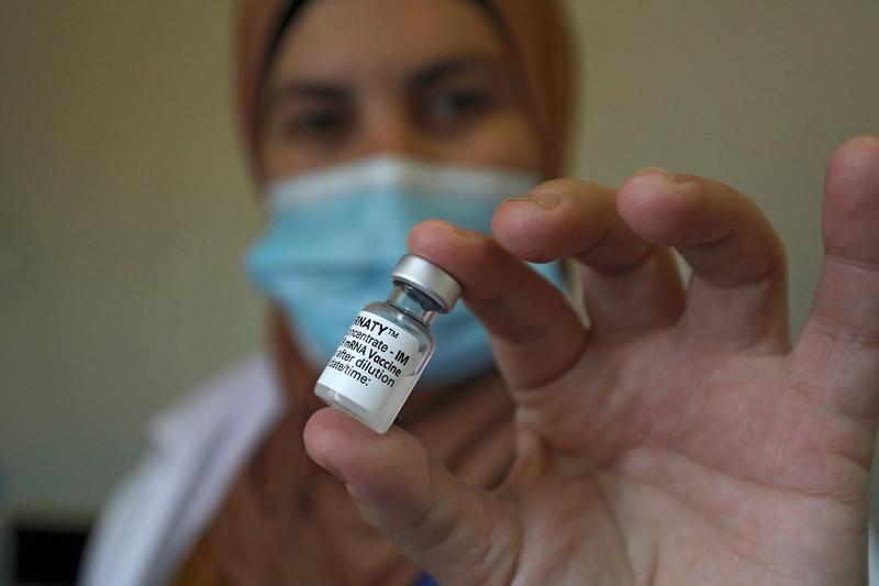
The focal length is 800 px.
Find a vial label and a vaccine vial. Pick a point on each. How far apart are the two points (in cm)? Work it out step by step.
Vial label: at (373, 362), depth: about 16.3 cm
Vaccine vial: at (389, 344), depth: about 16.4 cm
Offset across the image: about 0.5 cm
Depth offset = 16.4 - 16.3 = 0.1 cm
Total distance = sqrt(offset across the image^2 + depth offset^2) = sqrt(0.5^2 + 0.1^2) = 0.5 cm
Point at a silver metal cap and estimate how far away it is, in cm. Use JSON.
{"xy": [427, 280], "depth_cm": 16.9}
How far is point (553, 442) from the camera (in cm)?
20.4
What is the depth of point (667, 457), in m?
0.195
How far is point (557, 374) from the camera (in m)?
0.199
